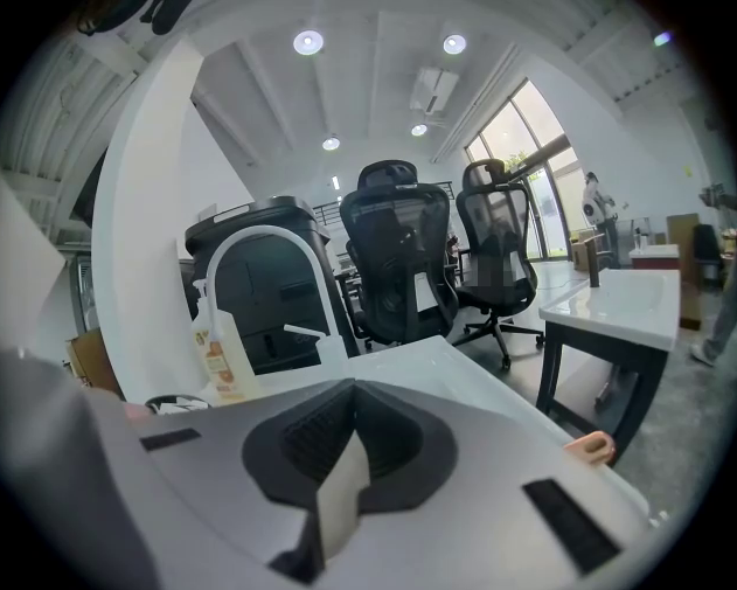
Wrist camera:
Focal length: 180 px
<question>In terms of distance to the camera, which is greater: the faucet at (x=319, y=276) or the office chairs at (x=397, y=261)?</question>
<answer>The office chairs.</answer>
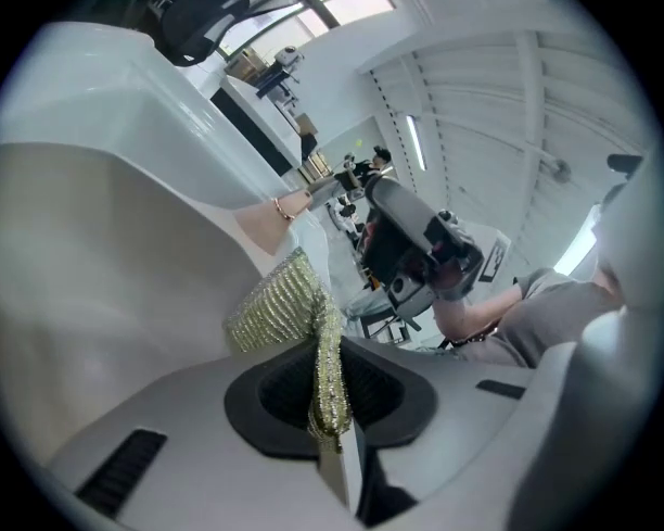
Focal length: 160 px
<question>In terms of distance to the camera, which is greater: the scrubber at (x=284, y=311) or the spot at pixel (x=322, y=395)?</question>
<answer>The scrubber at (x=284, y=311).</answer>
